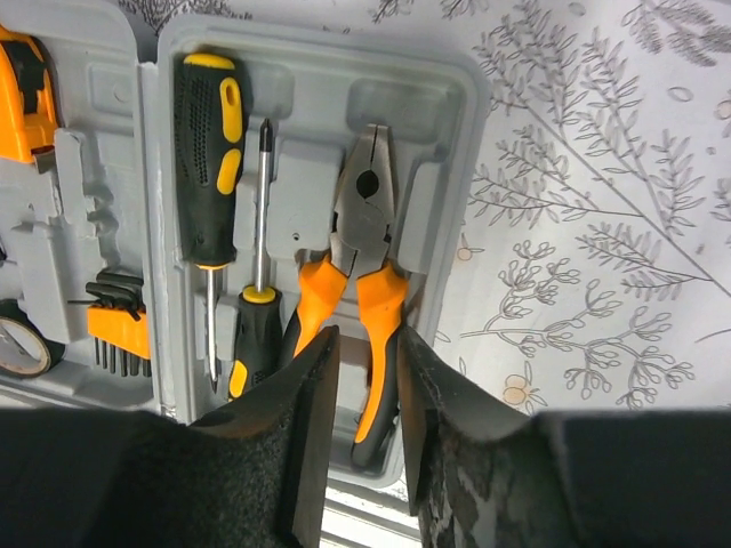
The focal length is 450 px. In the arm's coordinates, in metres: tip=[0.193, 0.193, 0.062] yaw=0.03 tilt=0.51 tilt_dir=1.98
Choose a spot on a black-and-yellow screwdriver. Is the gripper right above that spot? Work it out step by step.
Black-and-yellow screwdriver: pixel (209, 111)
Going straight down, the gripper lands at: (385, 293)
Error right in the image ≈ -0.065 m
Error up in the image ≈ 0.068 m
Image right, in the arm's axes = (cos(yaw), sin(yaw)) = (cos(0.03), sin(0.03)) = (1.000, 0.030)
Image up, in the arm's axes = (-sin(yaw), cos(yaw)) = (-0.030, 1.000)
Move = error right × image right + error up × image up = -0.065 × (1.000, 0.030) + 0.068 × (-0.030, 1.000) = (-0.067, 0.066) m
Target = tip + move = (0.193, 0.193) + (-0.067, 0.066) = (0.126, 0.259) m
Length of the move = √((-0.067)² + 0.066²) = 0.094 m
Lined up (within 0.02 m)? 0.094 ≥ 0.02, so no
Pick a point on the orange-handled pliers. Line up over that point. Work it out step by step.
Orange-handled pliers: pixel (363, 202)
Going straight down, the gripper lands at: (385, 293)
Error right in the image ≈ -0.010 m
Error up in the image ≈ 0.035 m
Image right, in the arm's axes = (cos(yaw), sin(yaw)) = (cos(0.03), sin(0.03)) = (1.000, 0.030)
Image up, in the arm's axes = (-sin(yaw), cos(yaw)) = (-0.030, 1.000)
Move = error right × image right + error up × image up = -0.010 × (1.000, 0.030) + 0.035 × (-0.030, 1.000) = (-0.011, 0.035) m
Target = tip + move = (0.193, 0.193) + (-0.011, 0.035) = (0.182, 0.228) m
Length of the move = √((-0.011)² + 0.035²) = 0.037 m
Lined up before moving (within 0.02 m)? 0.037 ≥ 0.02, so no
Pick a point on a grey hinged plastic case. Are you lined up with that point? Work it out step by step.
Grey hinged plastic case: pixel (103, 211)
Going straight down, the gripper lands at: (385, 293)
Error right in the image ≈ -0.135 m
Error up in the image ≈ 0.024 m
Image right, in the arm's axes = (cos(yaw), sin(yaw)) = (cos(0.03), sin(0.03)) = (1.000, 0.030)
Image up, in the arm's axes = (-sin(yaw), cos(yaw)) = (-0.030, 1.000)
Move = error right × image right + error up × image up = -0.135 × (1.000, 0.030) + 0.024 × (-0.030, 1.000) = (-0.136, 0.020) m
Target = tip + move = (0.193, 0.193) + (-0.136, 0.020) = (0.057, 0.213) m
Length of the move = √((-0.136)² + 0.020²) = 0.137 m
Lined up (within 0.02 m)? 0.137 ≥ 0.02, so no
